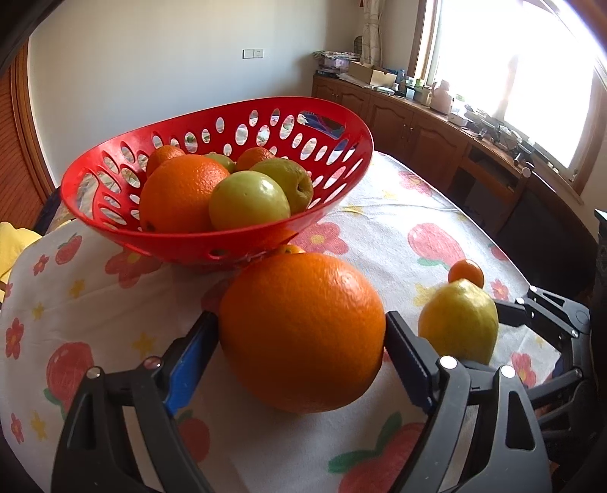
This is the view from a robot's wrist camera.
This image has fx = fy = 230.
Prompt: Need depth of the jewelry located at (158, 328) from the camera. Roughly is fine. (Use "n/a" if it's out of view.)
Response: n/a

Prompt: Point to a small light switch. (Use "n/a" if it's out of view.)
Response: (251, 53)

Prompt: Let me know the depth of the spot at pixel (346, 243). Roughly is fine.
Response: approximately 22 cm

